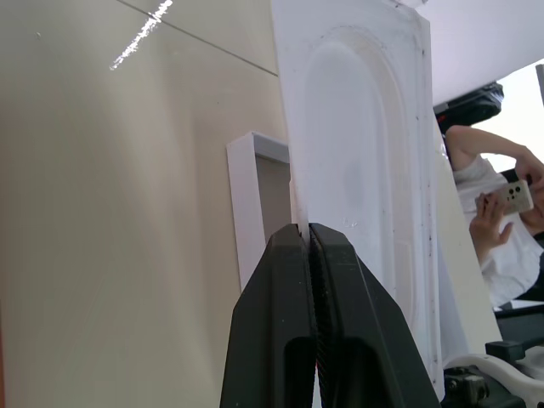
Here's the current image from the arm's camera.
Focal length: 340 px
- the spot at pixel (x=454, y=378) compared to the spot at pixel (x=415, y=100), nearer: the spot at pixel (x=415, y=100)
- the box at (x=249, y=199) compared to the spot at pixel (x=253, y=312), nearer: the spot at pixel (x=253, y=312)
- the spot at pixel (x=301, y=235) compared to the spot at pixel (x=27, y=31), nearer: the spot at pixel (x=301, y=235)
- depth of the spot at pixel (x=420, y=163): 158 millimetres
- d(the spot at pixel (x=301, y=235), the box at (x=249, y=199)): 108 millimetres
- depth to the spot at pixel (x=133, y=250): 139 millimetres
